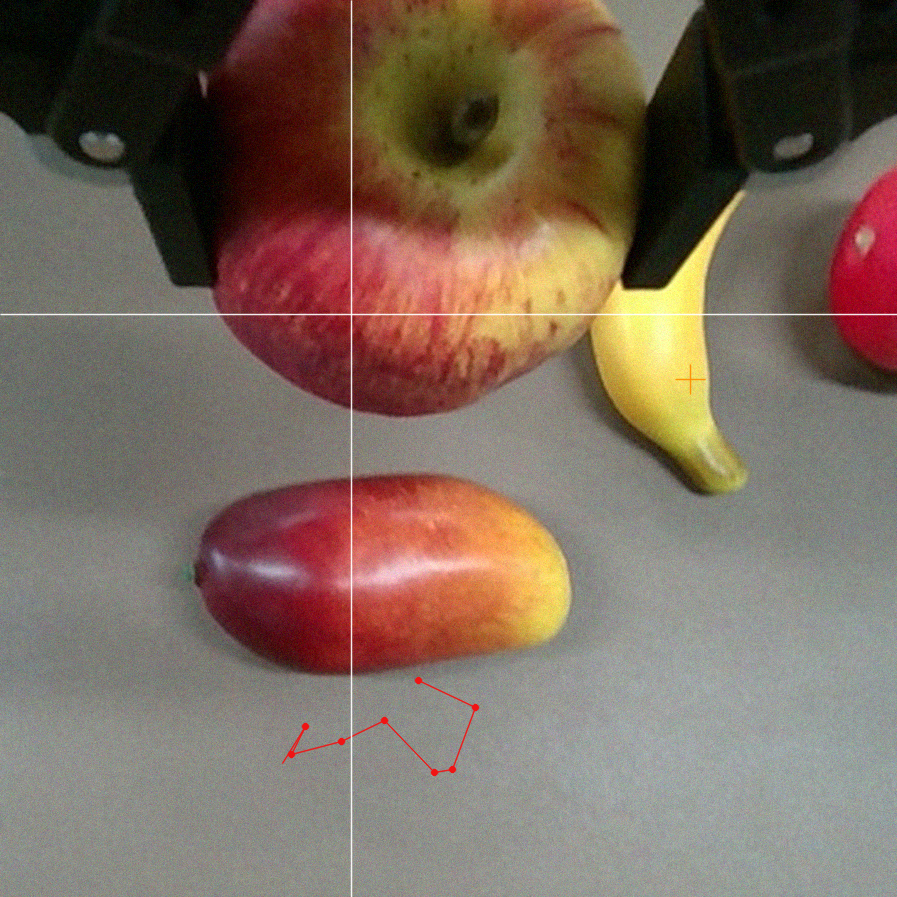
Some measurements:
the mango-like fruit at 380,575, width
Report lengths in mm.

61 millimeters

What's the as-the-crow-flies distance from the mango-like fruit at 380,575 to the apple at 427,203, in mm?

169 millimeters

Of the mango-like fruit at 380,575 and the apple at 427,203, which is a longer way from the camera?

the mango-like fruit

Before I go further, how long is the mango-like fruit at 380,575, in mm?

118 millimeters

